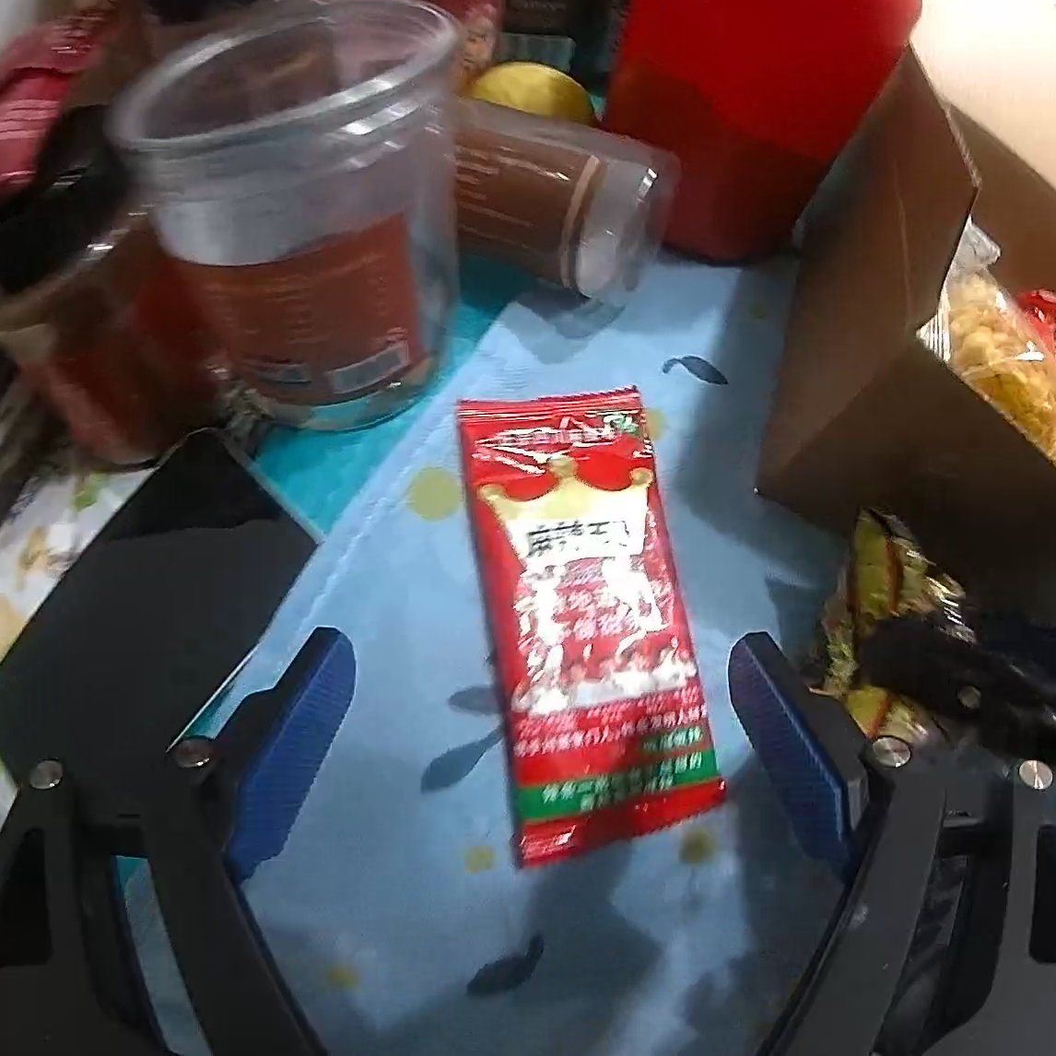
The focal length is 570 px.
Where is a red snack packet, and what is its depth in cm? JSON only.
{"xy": [585, 623], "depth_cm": 14.9}
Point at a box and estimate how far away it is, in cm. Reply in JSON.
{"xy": [860, 318], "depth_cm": 13.6}
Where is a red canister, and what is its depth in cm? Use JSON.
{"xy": [750, 61], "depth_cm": 13.9}
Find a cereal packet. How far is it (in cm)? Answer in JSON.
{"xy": [889, 585], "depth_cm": 13.3}
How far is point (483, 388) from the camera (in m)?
0.177
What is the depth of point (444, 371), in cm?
18.0
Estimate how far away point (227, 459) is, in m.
0.159
